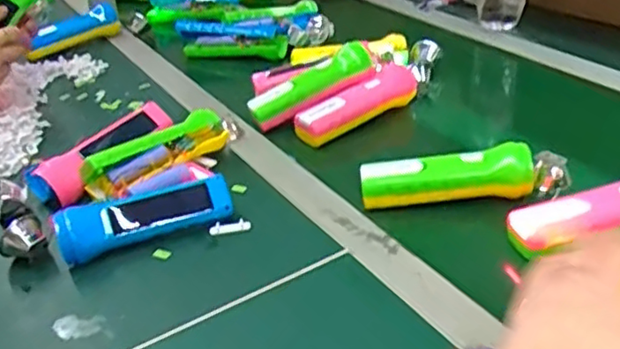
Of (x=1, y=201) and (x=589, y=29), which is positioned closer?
(x=1, y=201)

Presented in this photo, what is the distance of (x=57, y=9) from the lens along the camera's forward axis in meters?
1.16

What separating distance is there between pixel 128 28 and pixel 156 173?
0.44 m

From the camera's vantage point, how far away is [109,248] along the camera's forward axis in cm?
57.4

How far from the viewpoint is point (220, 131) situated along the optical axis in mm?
705

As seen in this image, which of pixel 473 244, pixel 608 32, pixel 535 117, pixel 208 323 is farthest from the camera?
pixel 535 117

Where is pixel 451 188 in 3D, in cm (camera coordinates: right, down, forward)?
(13.1, 1.3, 60.1)

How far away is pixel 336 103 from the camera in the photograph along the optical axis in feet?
2.36

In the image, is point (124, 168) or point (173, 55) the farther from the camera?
point (173, 55)

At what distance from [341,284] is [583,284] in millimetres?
200

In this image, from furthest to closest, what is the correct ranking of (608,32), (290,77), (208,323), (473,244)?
(608,32) > (290,77) > (473,244) > (208,323)

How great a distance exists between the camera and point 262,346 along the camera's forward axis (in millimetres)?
484

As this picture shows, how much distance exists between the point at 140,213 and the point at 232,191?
0.09 meters

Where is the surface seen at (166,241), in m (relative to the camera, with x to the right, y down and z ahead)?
(-0.131, 0.061, 0.587)

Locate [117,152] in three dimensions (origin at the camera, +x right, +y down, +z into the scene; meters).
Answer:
(-0.191, -0.022, 0.641)

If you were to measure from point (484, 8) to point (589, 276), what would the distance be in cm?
63.6

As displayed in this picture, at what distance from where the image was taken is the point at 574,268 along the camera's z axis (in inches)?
15.46

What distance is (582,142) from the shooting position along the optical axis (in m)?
1.05

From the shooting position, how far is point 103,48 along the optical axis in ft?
3.25

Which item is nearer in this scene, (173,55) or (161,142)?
(161,142)

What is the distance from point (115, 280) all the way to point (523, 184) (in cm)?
37.3

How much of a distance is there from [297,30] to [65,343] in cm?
58.5

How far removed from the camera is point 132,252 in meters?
0.58
